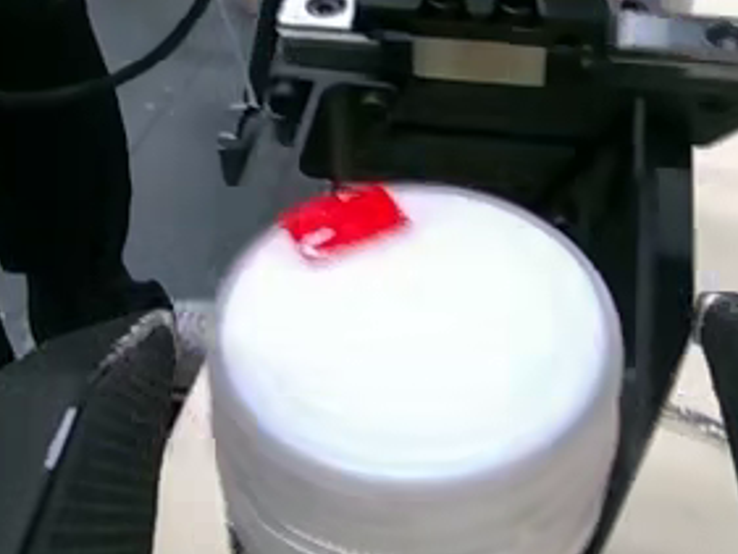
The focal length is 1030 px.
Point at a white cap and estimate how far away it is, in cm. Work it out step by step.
Pixel: (421, 387)
Opposite edges: (214, 412), (618, 412)
Span in the image = 618 − 214 = 404 px
True span ≈ 3.3 cm
Depth = focal length × true span ÷ span in the image = 1030 × 3.3 ÷ 404 = 8.4 cm
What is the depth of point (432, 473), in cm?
7.7
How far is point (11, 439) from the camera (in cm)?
7.3
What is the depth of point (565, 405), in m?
0.081
